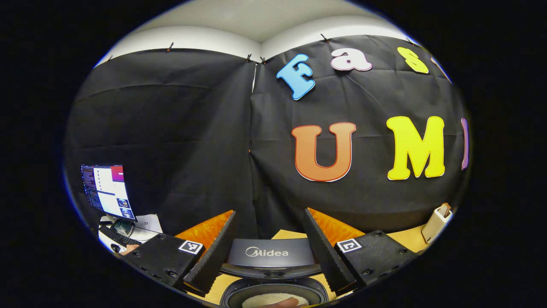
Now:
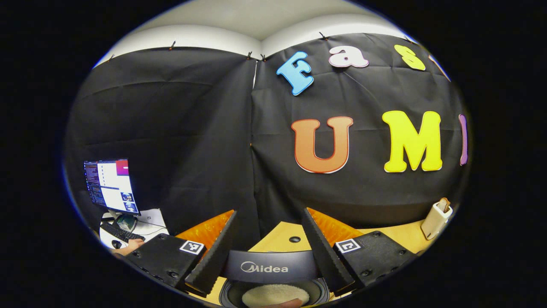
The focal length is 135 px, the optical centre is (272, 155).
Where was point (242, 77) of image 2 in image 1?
[241, 80]
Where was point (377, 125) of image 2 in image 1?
[381, 131]
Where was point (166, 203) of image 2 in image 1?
[163, 209]
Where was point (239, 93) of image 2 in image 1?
[238, 97]
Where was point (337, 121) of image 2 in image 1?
[340, 127]
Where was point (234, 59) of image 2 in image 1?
[233, 62]
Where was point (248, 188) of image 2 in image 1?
[247, 195]
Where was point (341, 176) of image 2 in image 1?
[343, 184]
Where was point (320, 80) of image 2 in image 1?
[322, 84]
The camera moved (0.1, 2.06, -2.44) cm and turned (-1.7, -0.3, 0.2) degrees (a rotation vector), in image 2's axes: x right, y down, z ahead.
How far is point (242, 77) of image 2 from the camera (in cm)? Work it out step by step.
Same point in image 1: (241, 80)
Lens distortion: too large to triangulate
Depth by eye ≈ 77.6 cm
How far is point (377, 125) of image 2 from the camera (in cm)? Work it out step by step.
Same point in image 1: (381, 131)
Lens distortion: too large to triangulate
Depth by eye ≈ 42.9 cm
